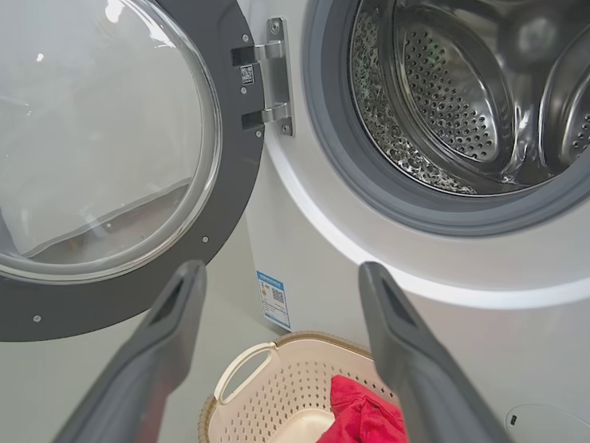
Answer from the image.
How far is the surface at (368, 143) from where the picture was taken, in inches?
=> 20.4
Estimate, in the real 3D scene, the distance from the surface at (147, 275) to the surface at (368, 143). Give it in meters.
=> 0.318
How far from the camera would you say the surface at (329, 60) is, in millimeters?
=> 448
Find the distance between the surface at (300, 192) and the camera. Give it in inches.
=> 20.8
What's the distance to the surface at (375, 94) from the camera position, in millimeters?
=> 706
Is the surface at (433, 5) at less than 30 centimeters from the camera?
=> no
